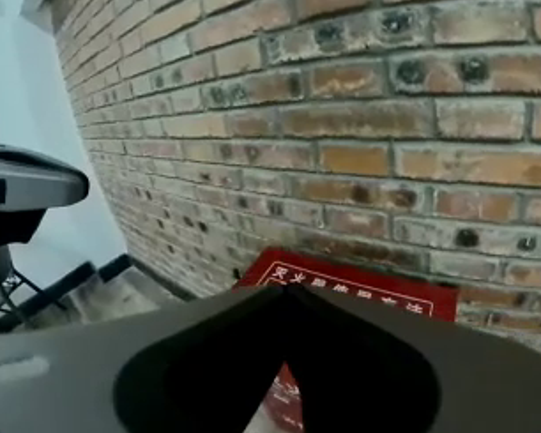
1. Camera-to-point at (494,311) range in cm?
37.5 centimeters
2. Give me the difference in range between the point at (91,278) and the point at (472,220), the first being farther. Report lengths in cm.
118.1 centimeters
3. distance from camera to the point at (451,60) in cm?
23.5 centimeters
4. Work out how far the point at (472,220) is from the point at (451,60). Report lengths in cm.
21.9 centimeters
